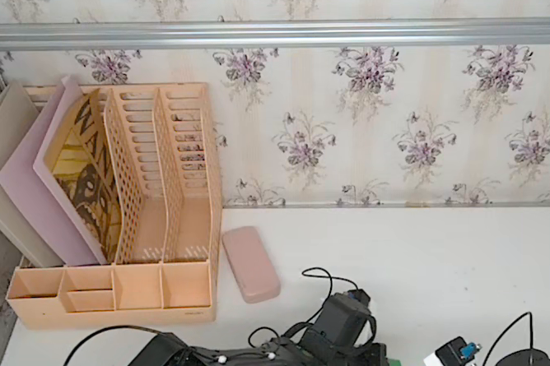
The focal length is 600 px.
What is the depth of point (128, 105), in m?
1.084
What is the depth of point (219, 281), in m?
1.118
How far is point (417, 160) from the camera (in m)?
1.200
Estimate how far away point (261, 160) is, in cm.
119.7
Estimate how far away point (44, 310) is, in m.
1.001
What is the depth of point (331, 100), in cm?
109.9
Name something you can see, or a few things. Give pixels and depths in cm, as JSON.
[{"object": "yellow black patterned book", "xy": [81, 159], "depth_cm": 100.0}, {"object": "pink folder board", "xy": [27, 168], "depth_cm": 86.9}]
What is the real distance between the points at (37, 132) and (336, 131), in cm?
52.3
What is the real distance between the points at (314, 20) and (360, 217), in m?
0.414
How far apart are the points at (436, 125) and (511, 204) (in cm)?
25.9
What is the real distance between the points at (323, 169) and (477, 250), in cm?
34.3
